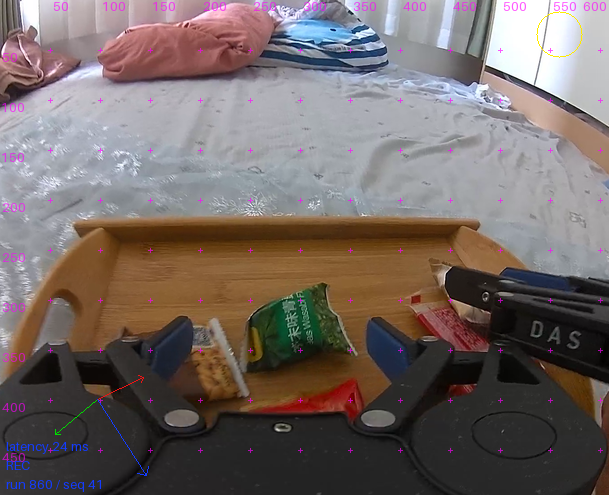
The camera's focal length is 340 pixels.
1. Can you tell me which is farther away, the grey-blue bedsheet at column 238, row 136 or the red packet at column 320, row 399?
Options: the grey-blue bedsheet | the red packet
the grey-blue bedsheet
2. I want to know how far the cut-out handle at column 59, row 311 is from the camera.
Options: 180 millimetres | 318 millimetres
180 millimetres
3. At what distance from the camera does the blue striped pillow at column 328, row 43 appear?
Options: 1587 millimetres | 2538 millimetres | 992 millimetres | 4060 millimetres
992 millimetres
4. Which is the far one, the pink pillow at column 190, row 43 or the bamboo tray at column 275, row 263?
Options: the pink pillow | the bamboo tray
the pink pillow
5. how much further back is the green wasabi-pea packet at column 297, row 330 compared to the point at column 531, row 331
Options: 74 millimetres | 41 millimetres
74 millimetres
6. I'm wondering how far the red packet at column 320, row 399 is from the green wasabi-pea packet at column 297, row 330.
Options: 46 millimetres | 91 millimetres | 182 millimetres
46 millimetres
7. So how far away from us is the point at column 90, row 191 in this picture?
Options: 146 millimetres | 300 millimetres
300 millimetres
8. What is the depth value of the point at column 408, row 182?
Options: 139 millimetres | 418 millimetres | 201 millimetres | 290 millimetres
418 millimetres
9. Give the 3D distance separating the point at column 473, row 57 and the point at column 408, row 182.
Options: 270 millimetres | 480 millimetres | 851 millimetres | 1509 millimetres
1509 millimetres
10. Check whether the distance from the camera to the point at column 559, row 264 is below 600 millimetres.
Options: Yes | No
Yes
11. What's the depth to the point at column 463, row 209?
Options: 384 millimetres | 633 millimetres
384 millimetres
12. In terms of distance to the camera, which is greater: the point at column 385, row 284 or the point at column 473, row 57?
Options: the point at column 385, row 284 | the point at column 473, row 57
the point at column 473, row 57
